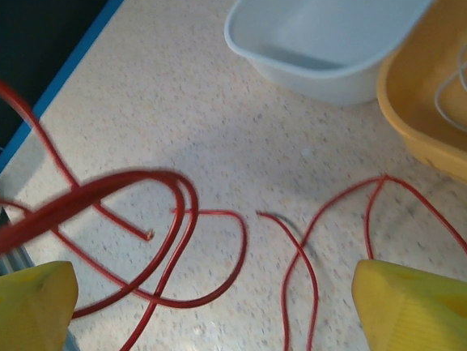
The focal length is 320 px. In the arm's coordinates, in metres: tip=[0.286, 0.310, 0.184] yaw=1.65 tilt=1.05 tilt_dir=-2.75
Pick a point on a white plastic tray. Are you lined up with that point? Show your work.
White plastic tray: at (316, 26)
Where the gripper would land if it went straight down: (329, 311)
Error right in the picture ~ 0.040 m (measured in the arm's xy plane; from this camera angle, the point appears left of the landing spot)
Error up in the picture ~ 0.262 m
Picture right, in the arm's axes = (cos(yaw), sin(yaw)) = (cos(1.65), sin(1.65)) = (-0.079, 0.997)
Picture up, in the arm's axes = (-sin(yaw), cos(yaw)) = (-0.997, -0.079)
Move = error right * picture right + error up * picture up = 0.040 * (-0.079, 0.997) + 0.262 * (-0.997, -0.079) = (-0.264, 0.019) m
New position = tip + move = (0.286, 0.310) + (-0.264, 0.019) = (0.022, 0.329) m
Distance to move = sqrt((-0.264)**2 + 0.019**2) = 0.265 m
Lined up (within 0.02 m)? 0.265 >= 0.02, so no
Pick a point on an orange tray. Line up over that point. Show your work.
Orange tray: at (413, 71)
Where the gripper would land if it went straight down: (329, 311)
Error right in the picture ~ 0.095 m
Error up in the picture ~ 0.149 m
Picture right, in the arm's axes = (cos(yaw), sin(yaw)) = (cos(1.65), sin(1.65)) = (-0.079, 0.997)
Picture up, in the arm's axes = (-sin(yaw), cos(yaw)) = (-0.997, -0.079)
Move = error right * picture right + error up * picture up = 0.095 * (-0.079, 0.997) + 0.149 * (-0.997, -0.079) = (-0.156, 0.083) m
New position = tip + move = (0.286, 0.310) + (-0.156, 0.083) = (0.130, 0.393) m
Distance to move = sqrt((-0.156)**2 + 0.083**2) = 0.177 m
Lined up before moving (within 0.02 m)? 0.177 >= 0.02, so no
